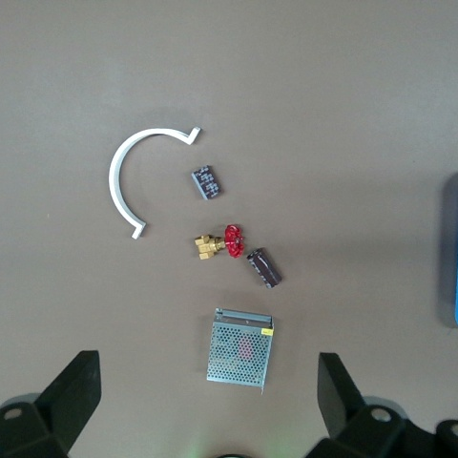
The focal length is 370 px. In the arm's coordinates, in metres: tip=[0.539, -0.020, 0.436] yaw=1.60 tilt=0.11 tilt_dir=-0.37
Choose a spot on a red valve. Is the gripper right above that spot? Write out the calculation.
Red valve: pixel (234, 239)
Going straight down, the gripper lands at: (237, 220)
Offset right in the picture: about -0.004 m
Offset up in the picture: about -0.022 m
Picture right, in the arm's axes = (cos(yaw), sin(yaw)) = (cos(1.60), sin(1.60)) = (-0.029, 1.000)
Picture up, in the arm's axes = (-sin(yaw), cos(yaw)) = (-1.000, -0.029)
Move = offset right * picture right + offset up * picture up = -0.004 * (-0.029, 1.000) + (-0.022) * (-1.000, -0.029) = (0.022, -0.003) m
New position = tip + move = (0.539, -0.020) + (0.022, -0.003) = (0.561, -0.023) m
Length of the move = sqrt(0.022^2 + (-0.003)^2) = 0.022 m
Lined up (within 0.02 m)? 0.022 >= 0.02, so no
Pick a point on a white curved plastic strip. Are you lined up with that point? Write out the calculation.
White curved plastic strip: pixel (187, 138)
Going straight down, the gripper lands at: (237, 220)
Offset right in the picture: about -0.071 m
Offset up in the picture: about 0.128 m
Picture right, in the arm's axes = (cos(yaw), sin(yaw)) = (cos(1.60), sin(1.60)) = (-0.029, 1.000)
Picture up, in the arm's axes = (-sin(yaw), cos(yaw)) = (-1.000, -0.029)
Move = offset right * picture right + offset up * picture up = -0.071 * (-0.029, 1.000) + 0.128 * (-1.000, -0.029) = (-0.126, -0.075) m
New position = tip + move = (0.539, -0.020) + (-0.126, -0.075) = (0.413, -0.095) m
Length of the move = sqrt((-0.126)^2 + (-0.075)^2) = 0.147 m
Lined up (within 0.02 m)? 0.147 >= 0.02, so no
